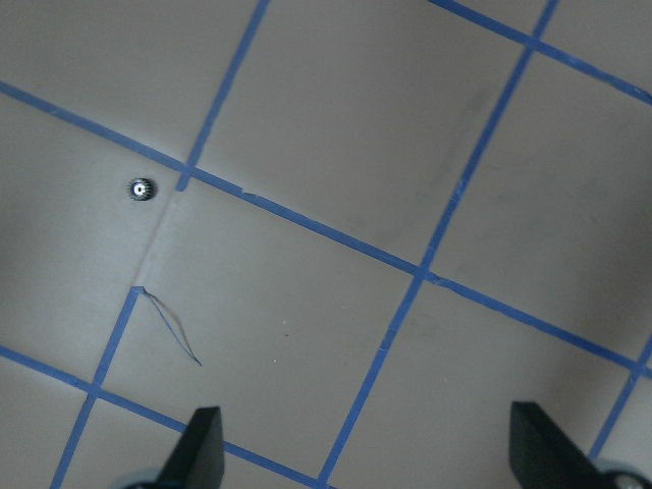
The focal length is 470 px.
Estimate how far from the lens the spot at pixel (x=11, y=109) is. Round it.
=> 45 centimeters
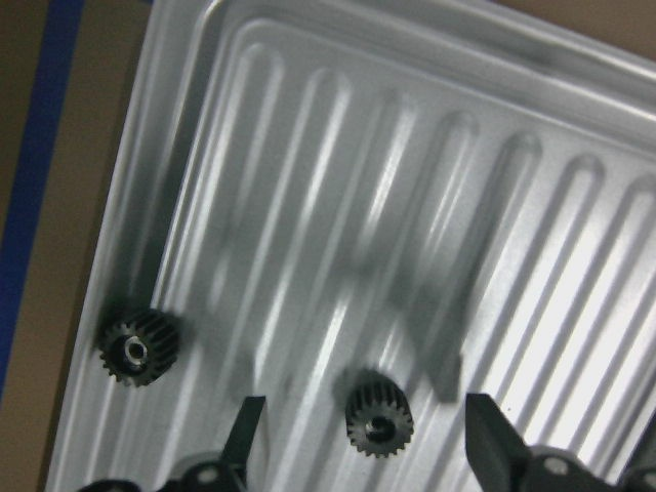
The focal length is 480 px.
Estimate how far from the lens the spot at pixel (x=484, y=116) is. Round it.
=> 14 centimeters
